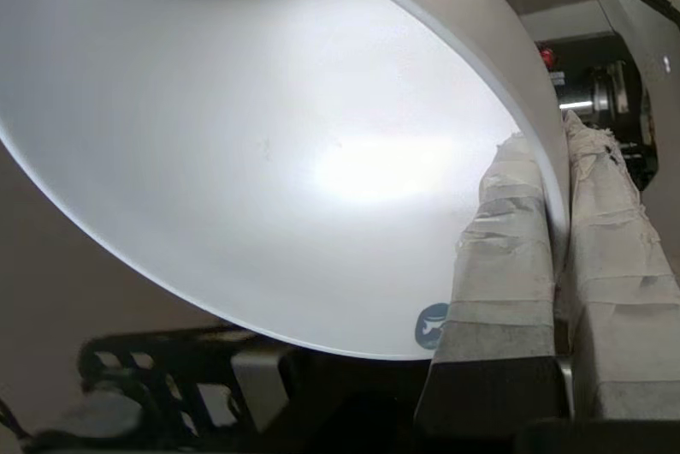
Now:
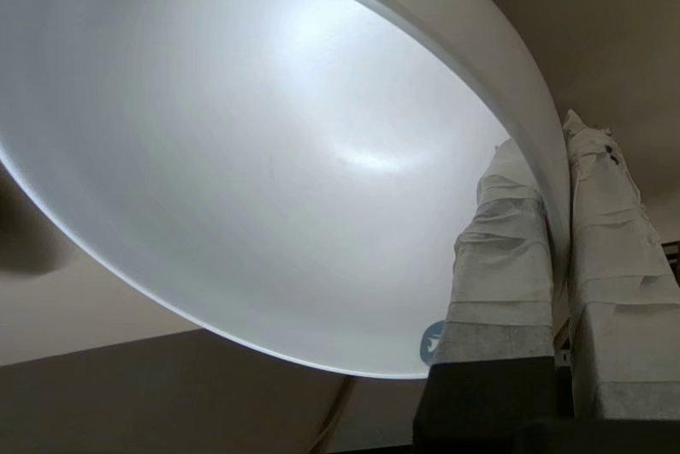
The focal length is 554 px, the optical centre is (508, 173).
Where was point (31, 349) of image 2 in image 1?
out of view
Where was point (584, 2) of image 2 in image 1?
out of view
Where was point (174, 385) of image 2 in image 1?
[11, 282]
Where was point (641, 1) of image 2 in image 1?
out of view
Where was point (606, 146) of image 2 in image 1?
on the gripper
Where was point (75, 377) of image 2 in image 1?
out of view
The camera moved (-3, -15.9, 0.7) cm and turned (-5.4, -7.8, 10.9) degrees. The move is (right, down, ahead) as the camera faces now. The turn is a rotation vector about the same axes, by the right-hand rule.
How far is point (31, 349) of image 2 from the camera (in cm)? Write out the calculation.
Same point in image 1: out of view, so can't triangulate
Depth ≈ 38.9 cm
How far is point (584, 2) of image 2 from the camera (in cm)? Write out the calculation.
Same point in image 1: out of view, so can't triangulate
Depth ≈ 13.3 cm
